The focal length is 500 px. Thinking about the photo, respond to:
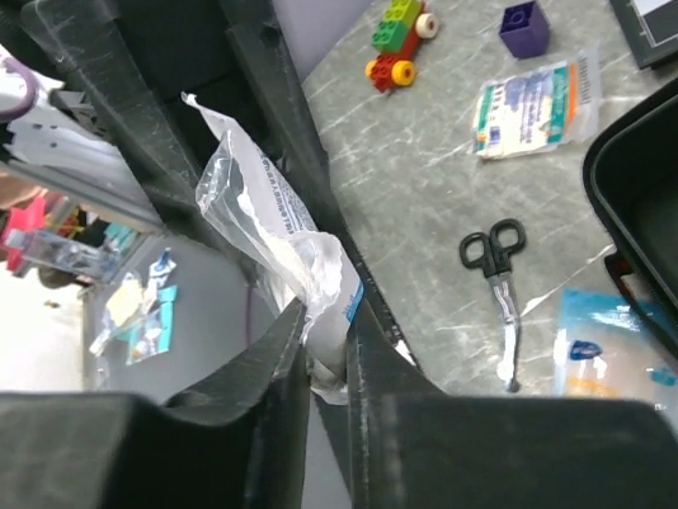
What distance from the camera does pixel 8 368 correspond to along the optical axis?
2.079 metres

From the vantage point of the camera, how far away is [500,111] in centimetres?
47.4

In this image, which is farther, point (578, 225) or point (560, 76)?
point (560, 76)

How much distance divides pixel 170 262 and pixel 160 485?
81.4 cm

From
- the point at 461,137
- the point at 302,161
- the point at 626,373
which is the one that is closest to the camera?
the point at 302,161

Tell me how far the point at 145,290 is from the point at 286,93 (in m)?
0.721

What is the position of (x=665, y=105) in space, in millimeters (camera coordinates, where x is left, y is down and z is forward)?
(-205, -93, 304)

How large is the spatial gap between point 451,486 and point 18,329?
8.436ft

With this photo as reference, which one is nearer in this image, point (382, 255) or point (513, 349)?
point (513, 349)

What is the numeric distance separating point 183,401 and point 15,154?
0.530 meters

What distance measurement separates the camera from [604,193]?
1.060 feet

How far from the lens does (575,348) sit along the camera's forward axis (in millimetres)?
357

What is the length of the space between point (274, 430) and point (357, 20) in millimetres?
734

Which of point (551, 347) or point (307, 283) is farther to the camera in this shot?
point (551, 347)

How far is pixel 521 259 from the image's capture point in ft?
1.388

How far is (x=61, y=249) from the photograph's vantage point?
961mm

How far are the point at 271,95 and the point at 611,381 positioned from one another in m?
0.296

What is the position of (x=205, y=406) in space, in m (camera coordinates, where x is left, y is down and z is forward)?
(0.019, 0.021, 0.070)

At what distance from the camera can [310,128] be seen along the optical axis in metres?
0.188

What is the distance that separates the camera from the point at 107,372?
835 mm

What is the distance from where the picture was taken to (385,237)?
1.754ft

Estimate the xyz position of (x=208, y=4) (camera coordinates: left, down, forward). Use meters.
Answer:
(0.050, -0.097, 0.191)

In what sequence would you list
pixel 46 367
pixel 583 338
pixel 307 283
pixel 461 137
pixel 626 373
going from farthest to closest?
pixel 46 367 → pixel 461 137 → pixel 583 338 → pixel 626 373 → pixel 307 283
